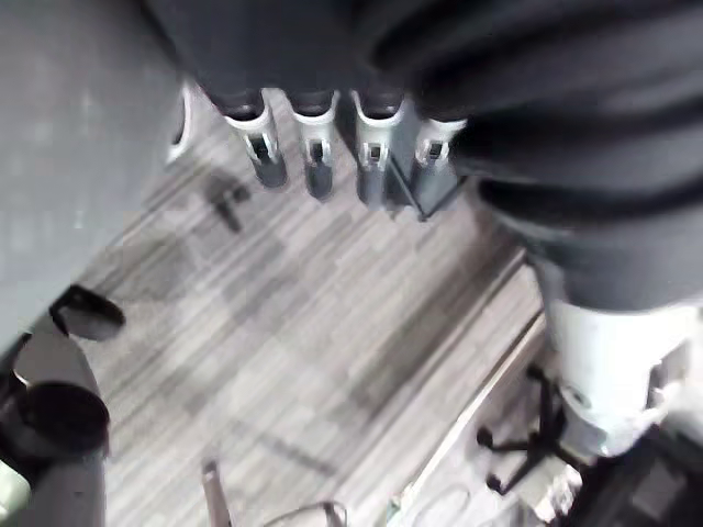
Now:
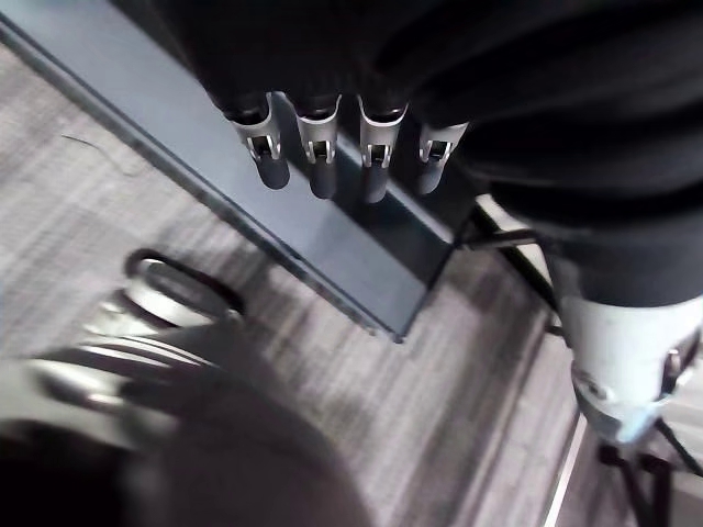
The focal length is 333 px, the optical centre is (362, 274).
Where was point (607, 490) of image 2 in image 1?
[524, 396]
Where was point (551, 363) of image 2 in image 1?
[518, 290]
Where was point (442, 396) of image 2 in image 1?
[427, 286]
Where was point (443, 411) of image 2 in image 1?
[425, 297]
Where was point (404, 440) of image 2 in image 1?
[389, 310]
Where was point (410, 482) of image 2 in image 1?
[384, 342]
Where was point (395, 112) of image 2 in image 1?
on the gripper
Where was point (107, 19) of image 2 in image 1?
out of view
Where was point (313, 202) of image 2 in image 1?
hidden
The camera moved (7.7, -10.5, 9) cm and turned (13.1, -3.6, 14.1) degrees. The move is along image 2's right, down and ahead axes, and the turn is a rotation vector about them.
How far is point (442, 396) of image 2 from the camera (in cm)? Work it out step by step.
Match in image 1: (427, 286)
Lens distortion: small
With the camera's turn undone = (427, 286) rotated by (-13.1, 3.6, -14.1) degrees = (462, 344)
Disparity in y = 344 − 396 = -52 px
Pixels from centre = 344 − 274 = 70 px
Depth = (focal length × move down − pixels from centre × move ahead) ÷ disparity = (333 × (-10.5) − 70 × 9) ÷ (-52) = (-3496.5 − 630) ÷ (-52) = -4126.5 ÷ (-52) = 79.4 cm
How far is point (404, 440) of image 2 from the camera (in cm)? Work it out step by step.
Match in image 1: (389, 310)
Lens distortion: small
With the camera's turn undone = (389, 310) rotated by (-13.1, 3.6, -14.1) degrees = (430, 379)
Disparity in y = 379 − 440 = -61 px
Pixels from centre = 379 − 274 = 105 px
Depth = (focal length × move down − pixels from centre × move ahead) ÷ disparity = (333 × (-10.5) − 105 × 9) ÷ (-61) = (-3496.5 − 945) ÷ (-61) = -4441.5 ÷ (-61) = 72.8 cm
